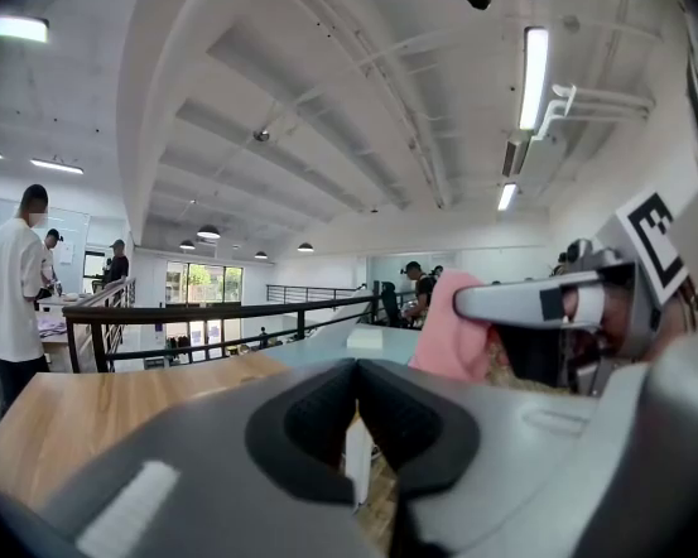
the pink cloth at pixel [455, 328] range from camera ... 0.14 metres
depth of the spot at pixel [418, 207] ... 5.54 metres
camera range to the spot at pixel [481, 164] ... 3.00 metres
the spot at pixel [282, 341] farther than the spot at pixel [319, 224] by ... 1.77 metres
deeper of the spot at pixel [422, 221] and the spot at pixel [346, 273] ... the spot at pixel [346, 273]
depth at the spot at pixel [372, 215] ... 6.29 metres
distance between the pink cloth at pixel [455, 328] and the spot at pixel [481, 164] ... 4.53 metres
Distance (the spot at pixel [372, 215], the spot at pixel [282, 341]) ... 7.28 metres
